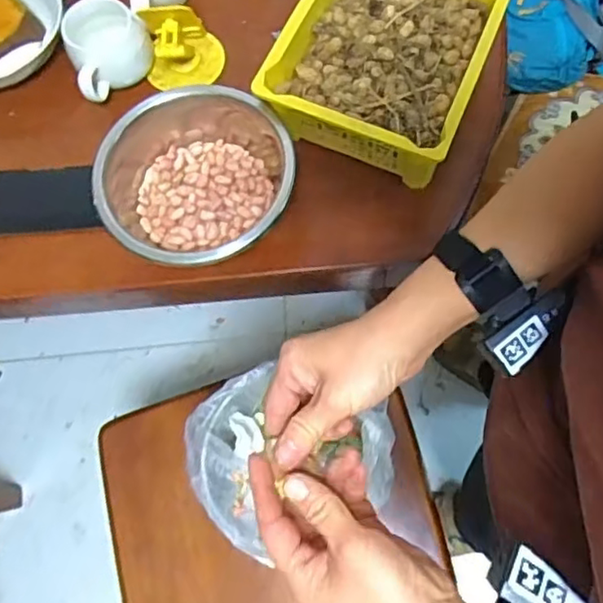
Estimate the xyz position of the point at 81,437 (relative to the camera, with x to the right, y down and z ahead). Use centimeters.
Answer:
(-44.5, 26.3, 141.1)

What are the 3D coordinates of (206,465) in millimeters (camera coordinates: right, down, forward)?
(-99, 176, 749)

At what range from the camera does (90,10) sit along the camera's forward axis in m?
0.655

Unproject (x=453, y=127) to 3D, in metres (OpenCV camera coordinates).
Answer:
(0.160, -0.182, 0.590)

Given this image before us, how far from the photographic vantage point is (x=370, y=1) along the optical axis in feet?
2.214

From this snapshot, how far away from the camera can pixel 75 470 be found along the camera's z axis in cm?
139.8

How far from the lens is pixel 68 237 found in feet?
2.230

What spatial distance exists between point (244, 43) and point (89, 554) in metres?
1.087

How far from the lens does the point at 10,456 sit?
138.8 centimetres

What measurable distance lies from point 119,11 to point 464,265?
52.5 centimetres

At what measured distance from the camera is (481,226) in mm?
392

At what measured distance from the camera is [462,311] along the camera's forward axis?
39.0cm

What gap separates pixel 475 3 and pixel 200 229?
0.418 metres

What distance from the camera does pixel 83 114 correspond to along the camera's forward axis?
716 mm

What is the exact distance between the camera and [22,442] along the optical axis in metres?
1.397

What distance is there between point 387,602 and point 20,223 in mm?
536

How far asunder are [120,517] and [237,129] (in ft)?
1.786
